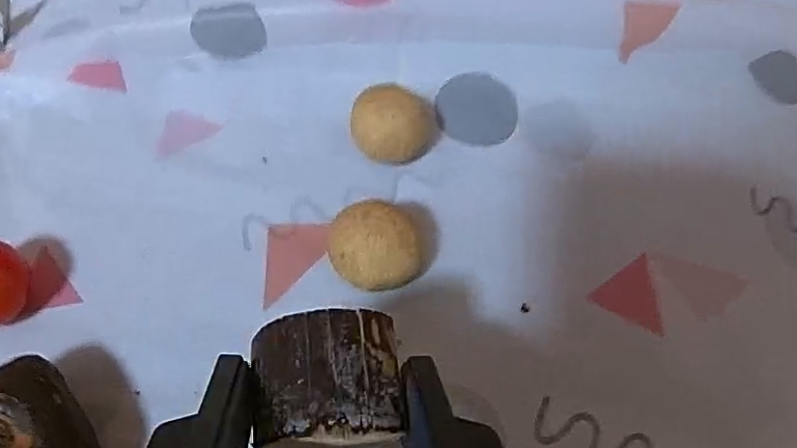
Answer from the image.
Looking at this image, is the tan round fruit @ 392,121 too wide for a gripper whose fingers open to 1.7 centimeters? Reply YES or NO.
YES
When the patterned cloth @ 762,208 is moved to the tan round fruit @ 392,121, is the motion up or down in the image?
up
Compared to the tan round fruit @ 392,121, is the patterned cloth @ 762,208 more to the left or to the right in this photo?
right
